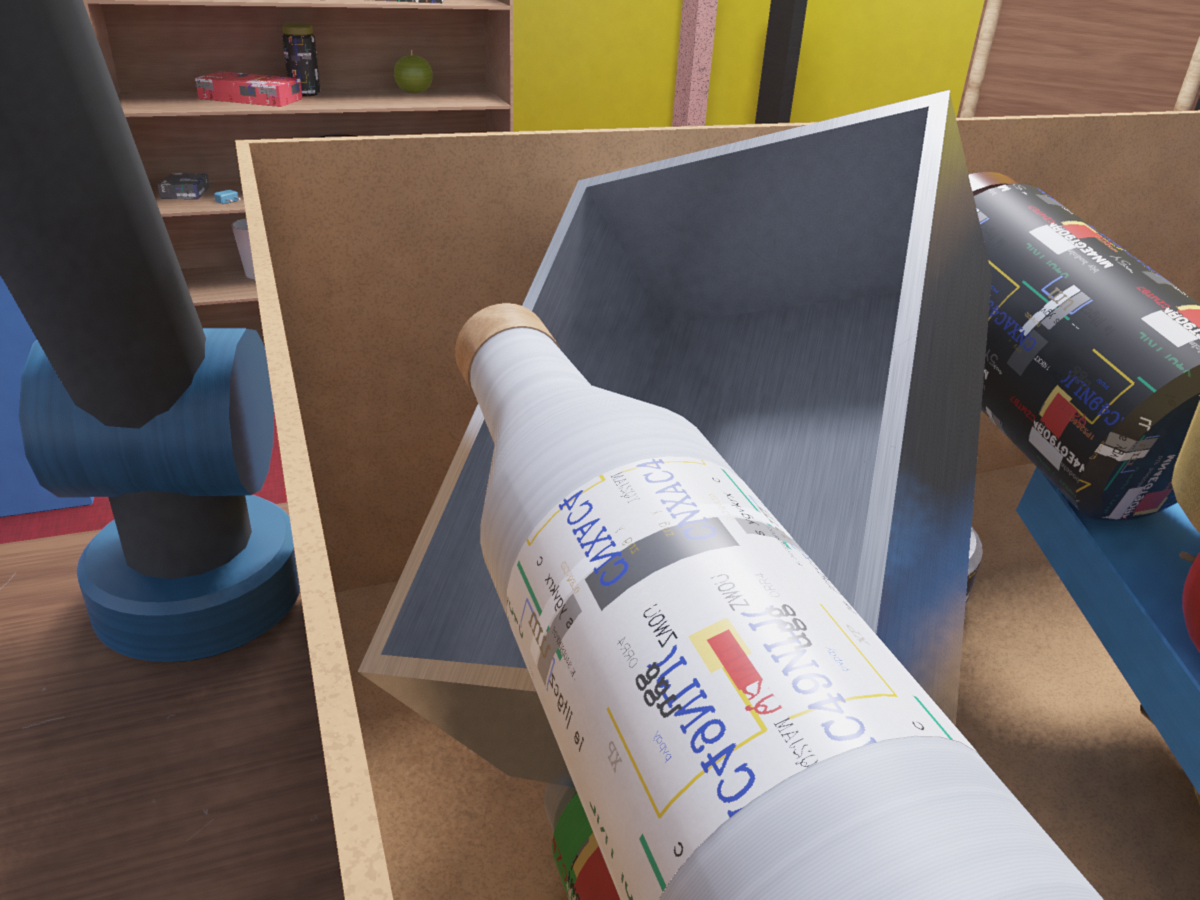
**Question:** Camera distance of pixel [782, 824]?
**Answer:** It's about 11.9 cm away.

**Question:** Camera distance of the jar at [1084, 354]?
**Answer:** It's about 33.0 cm away.

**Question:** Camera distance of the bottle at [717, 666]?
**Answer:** It's about 14.0 cm away.

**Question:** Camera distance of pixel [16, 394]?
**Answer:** It's about 142.3 cm away.

